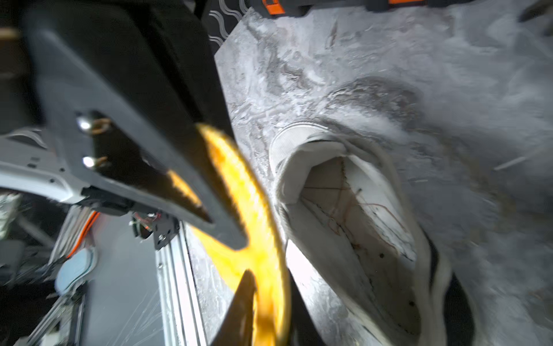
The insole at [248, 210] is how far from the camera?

Approximately 7.2 cm

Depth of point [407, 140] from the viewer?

Approximately 20.5 cm

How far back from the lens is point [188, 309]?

Approximately 30.8 cm

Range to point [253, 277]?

Approximately 8.5 cm

